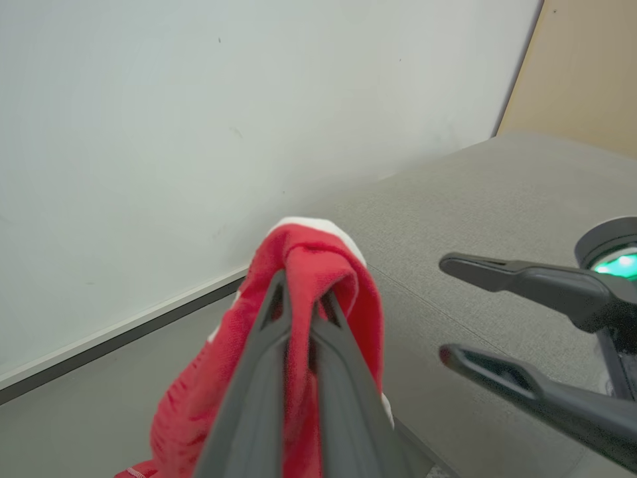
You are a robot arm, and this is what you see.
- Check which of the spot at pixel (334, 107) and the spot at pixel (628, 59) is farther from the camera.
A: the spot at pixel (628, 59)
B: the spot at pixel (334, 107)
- A
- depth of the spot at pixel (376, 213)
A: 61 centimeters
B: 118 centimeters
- A
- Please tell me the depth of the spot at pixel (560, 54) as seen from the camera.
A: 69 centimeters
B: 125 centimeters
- B
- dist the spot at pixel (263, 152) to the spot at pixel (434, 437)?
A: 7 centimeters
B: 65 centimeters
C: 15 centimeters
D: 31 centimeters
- B
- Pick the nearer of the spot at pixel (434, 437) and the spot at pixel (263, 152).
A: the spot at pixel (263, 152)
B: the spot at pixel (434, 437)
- B
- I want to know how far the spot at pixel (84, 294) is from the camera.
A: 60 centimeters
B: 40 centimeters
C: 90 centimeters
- A
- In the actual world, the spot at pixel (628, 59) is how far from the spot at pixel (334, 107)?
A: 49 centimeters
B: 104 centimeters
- B
